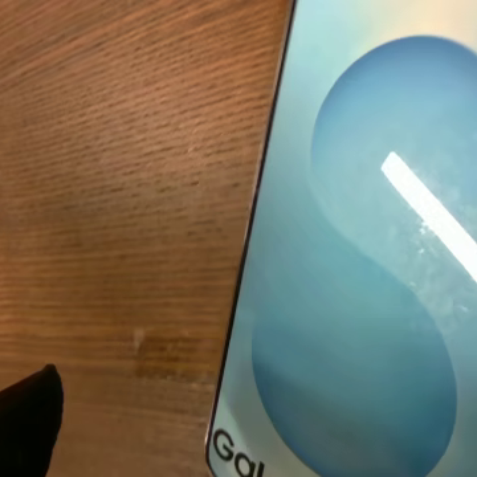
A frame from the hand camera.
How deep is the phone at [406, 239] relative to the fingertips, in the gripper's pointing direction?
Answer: 1.3 centimeters
